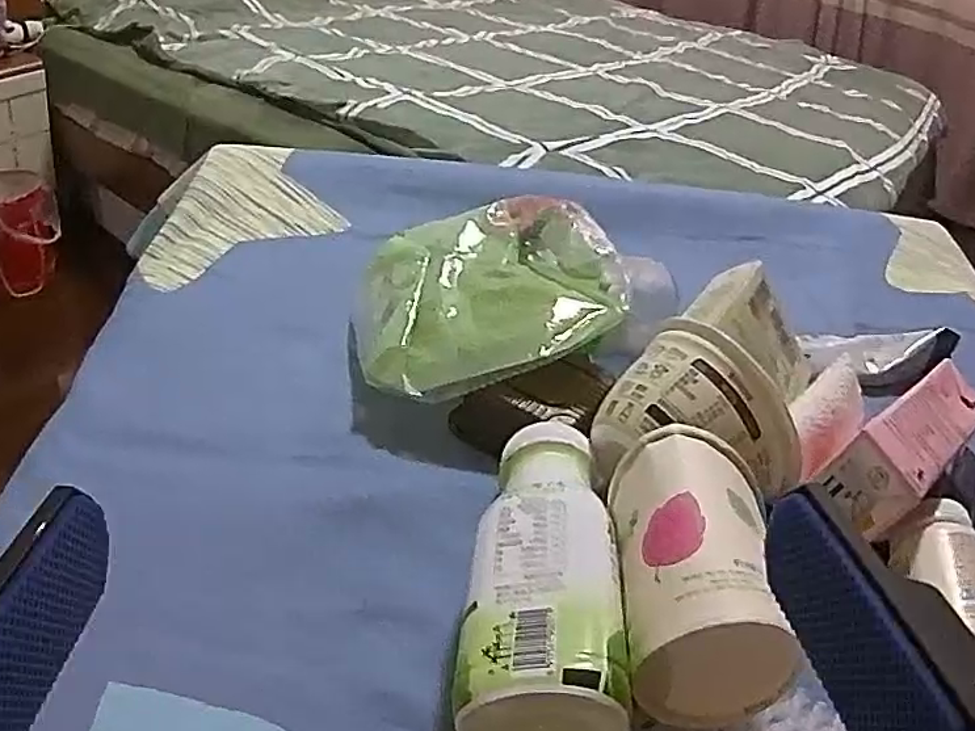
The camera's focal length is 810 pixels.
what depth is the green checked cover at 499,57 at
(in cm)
184.8
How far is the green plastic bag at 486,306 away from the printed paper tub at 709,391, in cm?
13.1
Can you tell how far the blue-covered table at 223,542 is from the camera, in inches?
12.3
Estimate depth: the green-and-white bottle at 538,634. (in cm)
21.8
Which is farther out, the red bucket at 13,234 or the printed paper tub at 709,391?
red bucket
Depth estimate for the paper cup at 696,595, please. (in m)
0.219
